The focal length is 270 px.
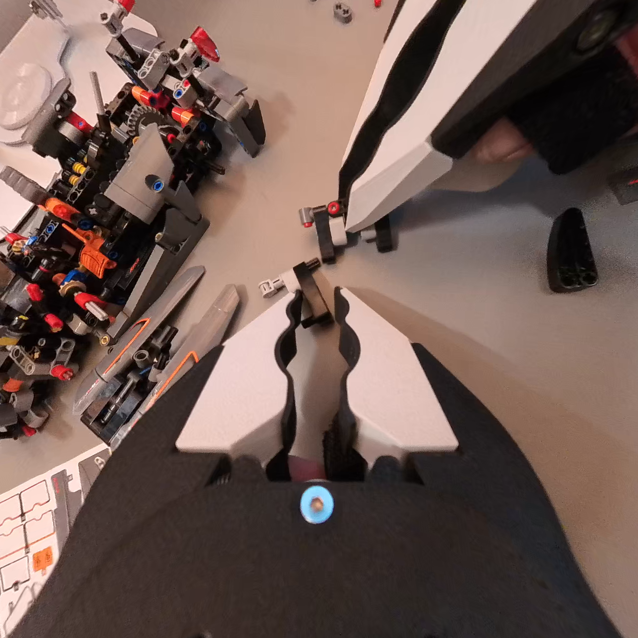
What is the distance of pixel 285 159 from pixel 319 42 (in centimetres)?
9.0

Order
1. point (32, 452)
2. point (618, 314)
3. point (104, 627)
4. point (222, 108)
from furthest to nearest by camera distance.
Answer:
point (32, 452), point (222, 108), point (618, 314), point (104, 627)

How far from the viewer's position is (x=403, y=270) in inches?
5.86

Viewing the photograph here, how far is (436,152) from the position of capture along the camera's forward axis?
0.088m

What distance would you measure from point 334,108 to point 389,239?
0.103 m

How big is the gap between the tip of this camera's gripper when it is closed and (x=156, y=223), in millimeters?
116

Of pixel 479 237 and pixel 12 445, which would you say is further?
pixel 12 445

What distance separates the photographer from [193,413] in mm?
70

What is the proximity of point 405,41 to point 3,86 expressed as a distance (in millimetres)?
365

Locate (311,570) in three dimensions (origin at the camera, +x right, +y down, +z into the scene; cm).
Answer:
(-0.1, 3.9, 4.2)

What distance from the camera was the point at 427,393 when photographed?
0.248ft

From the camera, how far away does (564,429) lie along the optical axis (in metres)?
0.122

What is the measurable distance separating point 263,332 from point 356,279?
0.242 ft

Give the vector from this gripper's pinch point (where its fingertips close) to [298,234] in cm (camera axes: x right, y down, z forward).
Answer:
(-1.3, -3.7, 1.4)

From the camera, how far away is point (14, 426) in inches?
6.87

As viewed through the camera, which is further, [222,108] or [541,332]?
[222,108]

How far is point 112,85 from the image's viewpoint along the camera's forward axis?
21.8cm

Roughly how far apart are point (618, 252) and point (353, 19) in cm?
21.8

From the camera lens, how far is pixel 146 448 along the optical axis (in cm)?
6.2

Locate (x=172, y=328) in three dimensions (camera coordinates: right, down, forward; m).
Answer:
(-0.085, 0.005, 0.155)

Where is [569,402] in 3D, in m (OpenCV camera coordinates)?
(0.115, 0.038, 0.123)

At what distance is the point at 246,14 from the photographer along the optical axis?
20.5 cm

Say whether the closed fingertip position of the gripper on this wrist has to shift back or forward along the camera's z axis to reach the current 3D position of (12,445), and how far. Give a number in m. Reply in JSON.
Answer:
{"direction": "forward", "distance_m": 0.031}

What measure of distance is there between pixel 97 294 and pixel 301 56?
0.214 metres

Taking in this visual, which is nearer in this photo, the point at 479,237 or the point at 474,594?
the point at 474,594

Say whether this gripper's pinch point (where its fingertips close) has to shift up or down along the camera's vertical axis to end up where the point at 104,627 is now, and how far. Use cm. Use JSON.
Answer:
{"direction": "down", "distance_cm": 5.8}

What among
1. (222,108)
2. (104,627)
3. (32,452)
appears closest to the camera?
(104,627)
